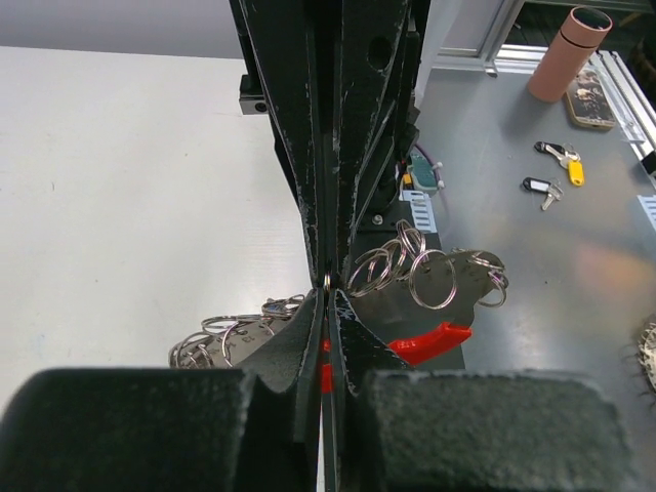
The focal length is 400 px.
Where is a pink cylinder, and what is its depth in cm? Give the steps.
Location: (586, 26)
Edges: (551, 42), (583, 64)
Apparent size = sqrt((583 - 551)^2 + (64 - 42)^2) = 39 px
Real size: about 6.2 cm
Distance from the camera = focal length * real size / apparent size = 400 * 6.2 / 39 = 63.6 cm
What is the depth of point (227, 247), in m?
0.50
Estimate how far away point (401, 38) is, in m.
0.13
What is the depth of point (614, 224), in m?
0.58
